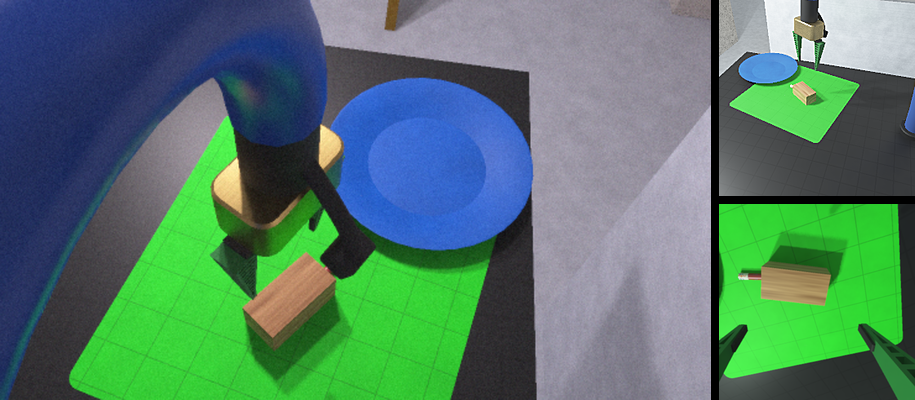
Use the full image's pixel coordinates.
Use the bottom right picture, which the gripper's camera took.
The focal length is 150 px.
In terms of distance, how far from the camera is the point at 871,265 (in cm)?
24.1

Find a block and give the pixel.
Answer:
(794,283)

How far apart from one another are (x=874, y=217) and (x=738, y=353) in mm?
341

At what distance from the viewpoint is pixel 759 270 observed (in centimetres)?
23.0

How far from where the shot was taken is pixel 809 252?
0.736ft

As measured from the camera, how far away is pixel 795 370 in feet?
1.08

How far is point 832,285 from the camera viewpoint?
250 millimetres

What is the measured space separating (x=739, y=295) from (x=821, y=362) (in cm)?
21.6

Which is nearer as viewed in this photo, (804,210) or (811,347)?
(804,210)

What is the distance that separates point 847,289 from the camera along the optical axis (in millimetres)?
255

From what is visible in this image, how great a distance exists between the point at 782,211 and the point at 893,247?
0.552 feet

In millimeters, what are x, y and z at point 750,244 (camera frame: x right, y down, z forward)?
(-100, -86, 212)

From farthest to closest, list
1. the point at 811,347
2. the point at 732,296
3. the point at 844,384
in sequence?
the point at 844,384 → the point at 811,347 → the point at 732,296

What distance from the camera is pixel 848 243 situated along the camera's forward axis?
0.22 meters

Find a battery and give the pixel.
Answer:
(750,276)

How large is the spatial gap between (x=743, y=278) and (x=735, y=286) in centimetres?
3.0

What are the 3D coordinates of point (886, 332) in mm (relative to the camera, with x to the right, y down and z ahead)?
(130, 57, 298)

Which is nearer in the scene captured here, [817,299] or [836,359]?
[817,299]

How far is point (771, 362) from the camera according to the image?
12.38 inches
